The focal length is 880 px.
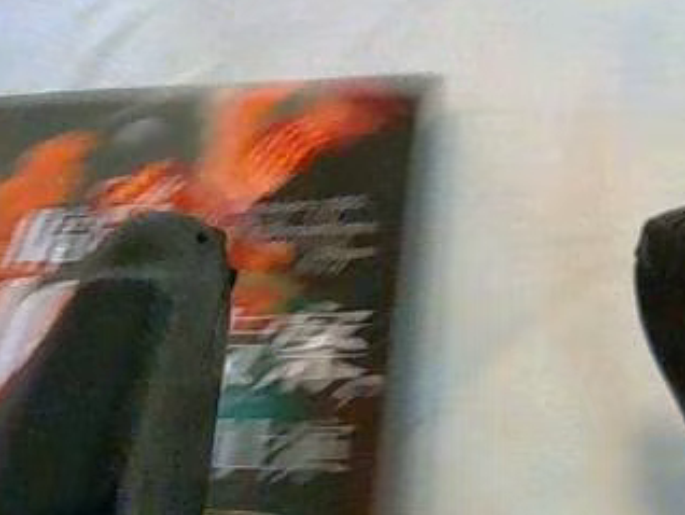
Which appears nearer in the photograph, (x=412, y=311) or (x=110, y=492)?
(x=110, y=492)

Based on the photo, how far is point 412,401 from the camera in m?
0.157

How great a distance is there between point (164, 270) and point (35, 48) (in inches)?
8.31

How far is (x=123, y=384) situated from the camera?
67 millimetres

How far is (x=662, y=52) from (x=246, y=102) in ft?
0.320

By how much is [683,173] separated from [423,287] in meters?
0.059

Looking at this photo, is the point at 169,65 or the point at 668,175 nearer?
the point at 668,175

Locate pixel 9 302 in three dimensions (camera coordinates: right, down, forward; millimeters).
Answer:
(-68, 9, 183)

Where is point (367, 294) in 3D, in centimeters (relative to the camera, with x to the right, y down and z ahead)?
(0.5, 0.6, 15.8)

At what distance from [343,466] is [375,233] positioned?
0.046 metres

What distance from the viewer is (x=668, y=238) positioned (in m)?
0.093

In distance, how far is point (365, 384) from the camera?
14.6cm

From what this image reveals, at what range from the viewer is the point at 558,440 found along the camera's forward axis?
0.147m

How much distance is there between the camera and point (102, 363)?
6.9cm

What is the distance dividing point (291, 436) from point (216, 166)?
0.225 ft

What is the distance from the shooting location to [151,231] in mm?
91

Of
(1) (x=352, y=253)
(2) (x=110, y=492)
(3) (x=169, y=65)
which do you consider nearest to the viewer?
(2) (x=110, y=492)

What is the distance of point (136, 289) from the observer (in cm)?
7.7

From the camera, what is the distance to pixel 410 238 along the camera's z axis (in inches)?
6.49

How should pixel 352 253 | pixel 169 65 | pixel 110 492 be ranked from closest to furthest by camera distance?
pixel 110 492 < pixel 352 253 < pixel 169 65

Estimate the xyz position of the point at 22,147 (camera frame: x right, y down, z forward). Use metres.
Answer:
(-0.077, -0.027, 0.211)

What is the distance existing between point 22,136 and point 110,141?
26 millimetres

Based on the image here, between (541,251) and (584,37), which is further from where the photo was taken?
(584,37)
